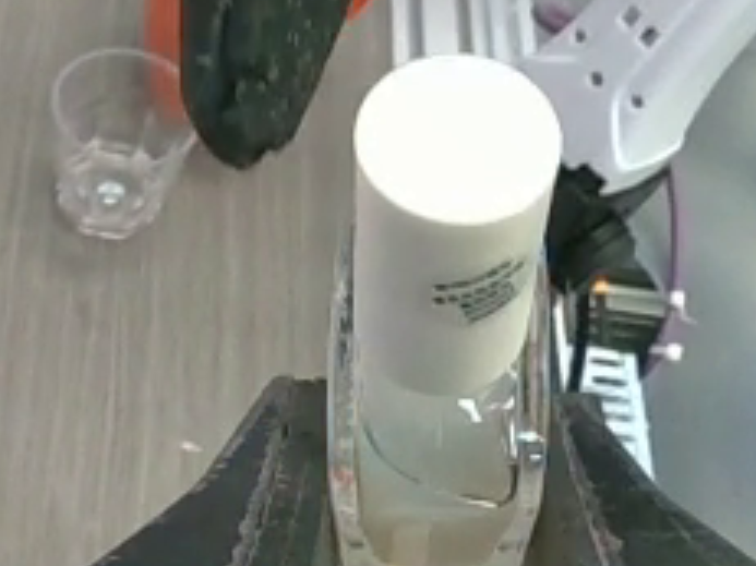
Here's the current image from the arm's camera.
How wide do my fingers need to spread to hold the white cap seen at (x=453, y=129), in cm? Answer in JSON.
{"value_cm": 1.4}
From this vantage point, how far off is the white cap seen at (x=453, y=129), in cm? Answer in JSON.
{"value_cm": 9.6}
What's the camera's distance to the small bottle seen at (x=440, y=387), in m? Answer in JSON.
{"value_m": 0.112}
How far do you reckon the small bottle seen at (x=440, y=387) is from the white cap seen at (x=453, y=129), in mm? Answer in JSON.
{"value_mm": 26}
